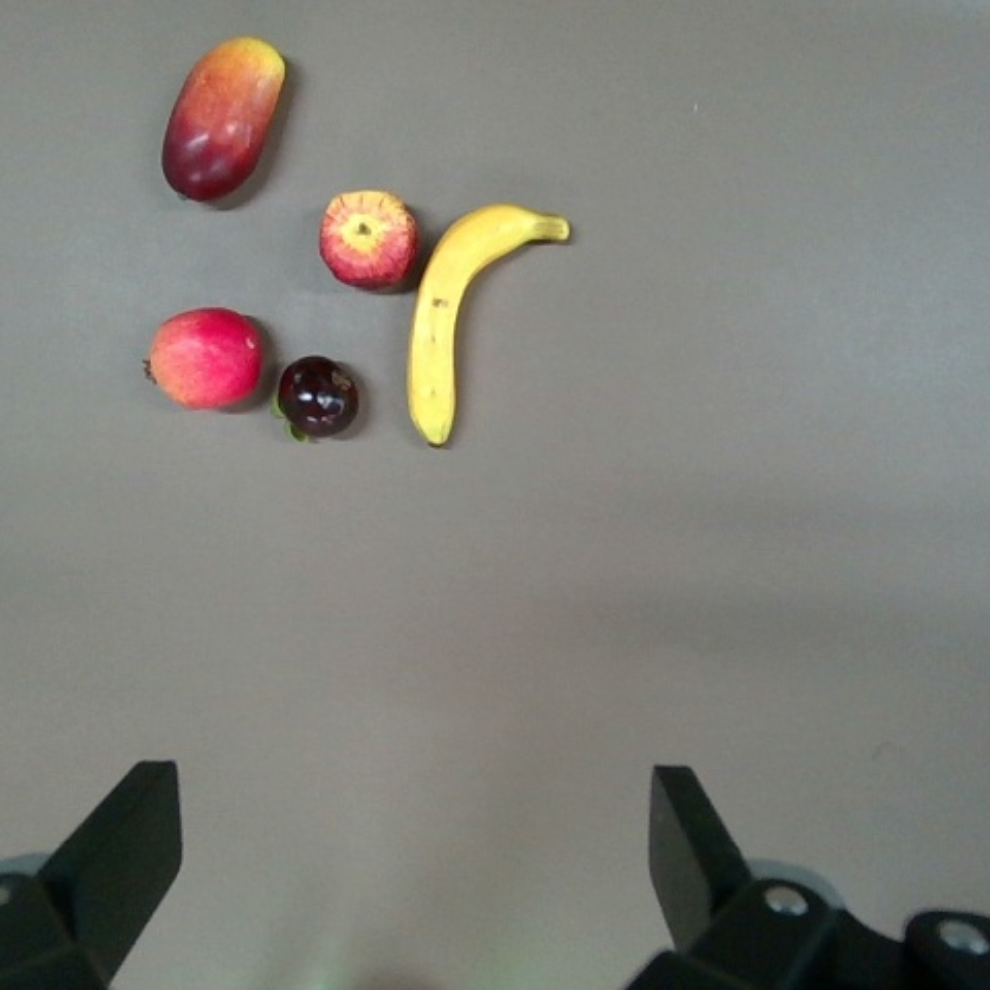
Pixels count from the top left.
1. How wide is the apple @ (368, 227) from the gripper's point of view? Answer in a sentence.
The apple @ (368, 227) is approximately 2.6 in in width.
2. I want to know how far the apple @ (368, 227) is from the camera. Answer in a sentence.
Measured from the camera, the apple @ (368, 227) is 21.7 in away.
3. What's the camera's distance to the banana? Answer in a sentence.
The camera sees the banana at a depth of 22.6 in.
